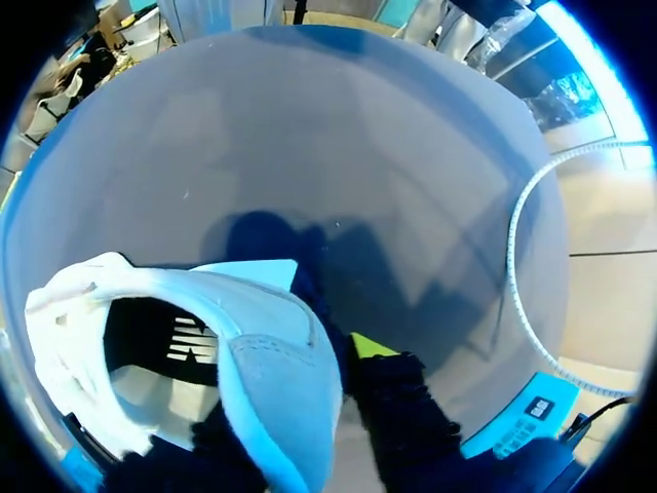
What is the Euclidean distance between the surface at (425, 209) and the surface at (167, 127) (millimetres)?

That's roughly 244 millimetres.

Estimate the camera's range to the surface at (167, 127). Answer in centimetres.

The surface at (167, 127) sits about 13.0 centimetres away.

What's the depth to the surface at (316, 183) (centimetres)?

15.7 centimetres, roughly.

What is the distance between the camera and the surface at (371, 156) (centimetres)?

The depth is 16.7 centimetres.

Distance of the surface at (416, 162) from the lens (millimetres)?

About 177 millimetres.

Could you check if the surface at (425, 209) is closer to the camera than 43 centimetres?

yes

